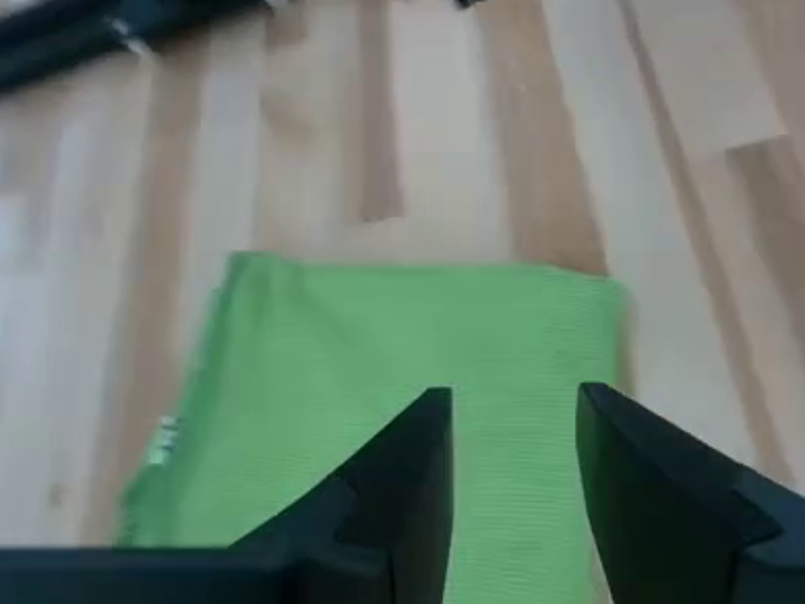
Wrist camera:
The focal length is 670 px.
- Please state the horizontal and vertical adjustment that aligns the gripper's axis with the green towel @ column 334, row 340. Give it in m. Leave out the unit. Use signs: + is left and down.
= (0.065, 0.071)
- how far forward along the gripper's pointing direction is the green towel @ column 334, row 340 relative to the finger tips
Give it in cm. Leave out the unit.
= 19.3
